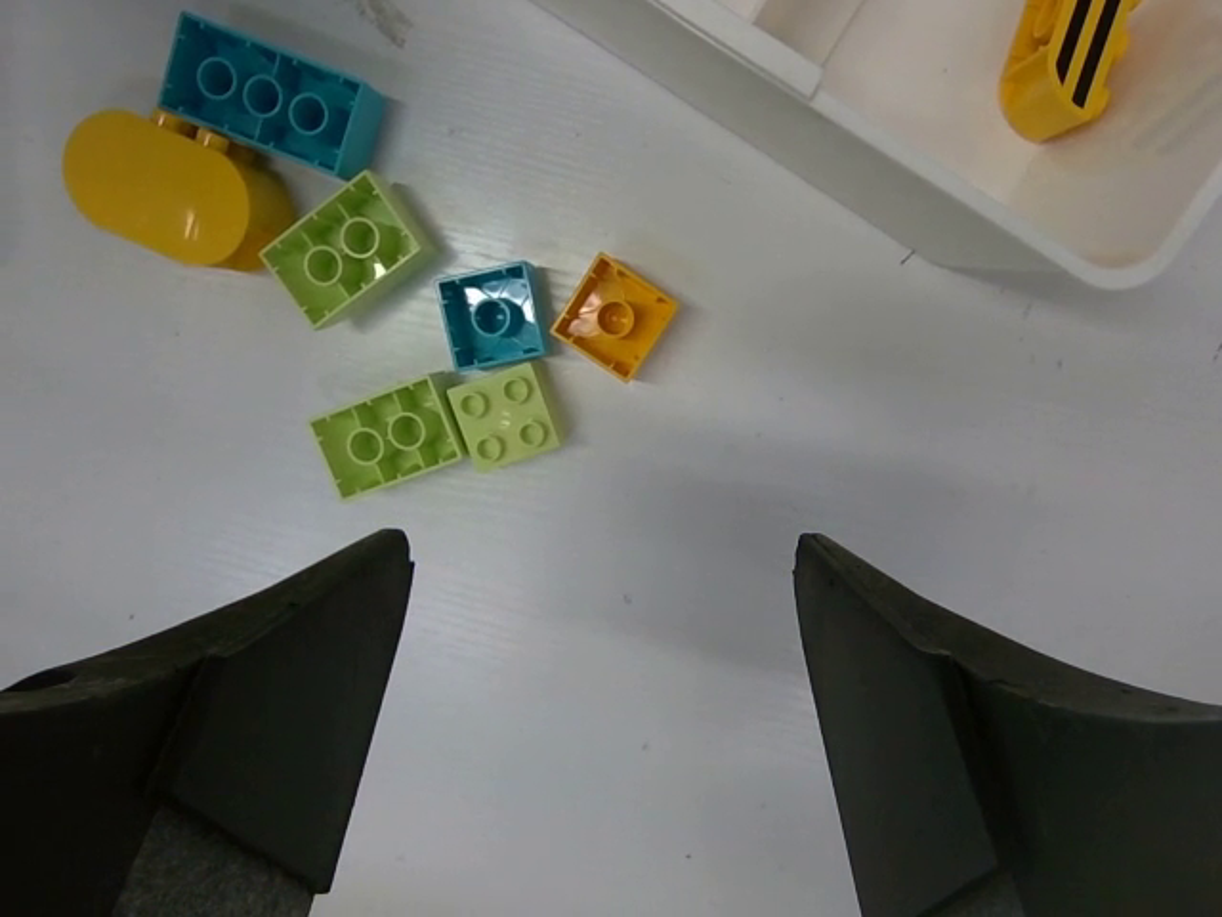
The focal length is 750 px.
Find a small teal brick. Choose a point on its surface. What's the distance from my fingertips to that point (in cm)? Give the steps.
Where the fingertips would meet: at (598, 549), depth ≈ 14.9 cm
Small teal brick: at (273, 100), depth ≈ 24.7 cm
Ahead = object depth - fingertip depth = 24.7 - 14.9 = 9.8 cm
Right of the fingertips ≈ -11.2 cm
Down from the fingertips ≈ -13.6 cm
Total distance = √(ahead² + right² + down²) = √(9.8² + (-11.2)² + (-13.6)²) = 20.2 cm
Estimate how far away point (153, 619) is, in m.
0.297
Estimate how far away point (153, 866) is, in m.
0.072
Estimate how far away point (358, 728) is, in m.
0.123
